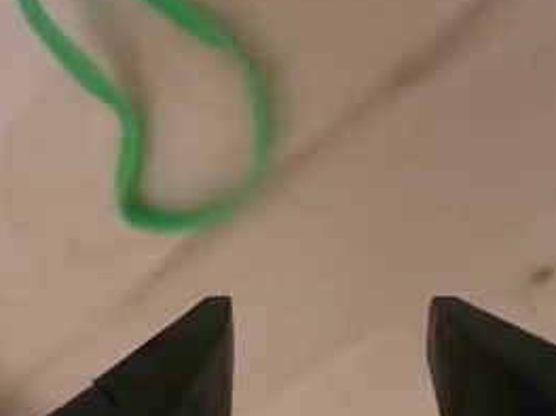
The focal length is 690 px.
(1) What distance separates pixel (39, 24) from the camera in inches?
Solution: 5.5 in
(2) Measure the straight-line distance from pixel (39, 24) to pixel (231, 157). [inches]
Solution: 1.9 in
(3) Which of these two is further from the camera: pixel (497, 256), pixel (138, 385)?
Solution: pixel (497, 256)
(4) Looking at this photo, what's the depth of pixel (176, 34) in inches?
Solution: 5.4 in
(5) Looking at this photo, what's the depth of pixel (49, 161) in inches?
Solution: 6.0 in
(6) camera to pixel (231, 157) distance pls
[inches]
Solution: 5.8 in
